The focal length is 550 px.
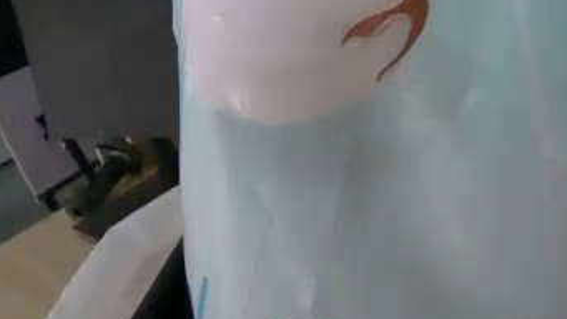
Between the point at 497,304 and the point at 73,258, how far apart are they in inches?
25.33

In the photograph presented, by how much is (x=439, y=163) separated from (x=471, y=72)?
0.036ft

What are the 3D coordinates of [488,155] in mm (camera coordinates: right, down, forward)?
(24, 0, 60)

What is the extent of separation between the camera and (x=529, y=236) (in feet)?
0.201

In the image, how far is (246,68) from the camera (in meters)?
0.065

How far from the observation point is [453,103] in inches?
2.38

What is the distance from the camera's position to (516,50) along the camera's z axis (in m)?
0.060

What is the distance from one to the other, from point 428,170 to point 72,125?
0.719 metres

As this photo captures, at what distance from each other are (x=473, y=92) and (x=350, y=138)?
15 mm

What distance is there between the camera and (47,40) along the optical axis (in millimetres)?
711

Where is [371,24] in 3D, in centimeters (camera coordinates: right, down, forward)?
(1.0, -1.5, 6.2)

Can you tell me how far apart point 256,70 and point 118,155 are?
32.30 inches

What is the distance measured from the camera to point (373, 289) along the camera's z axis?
2.49 inches

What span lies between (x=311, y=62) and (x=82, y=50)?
624mm

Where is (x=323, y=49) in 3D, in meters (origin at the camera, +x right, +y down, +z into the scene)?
(0.005, -0.013, 0.063)

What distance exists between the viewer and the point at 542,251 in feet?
0.202

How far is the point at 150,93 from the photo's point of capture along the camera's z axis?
531 millimetres

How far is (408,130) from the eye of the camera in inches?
2.41
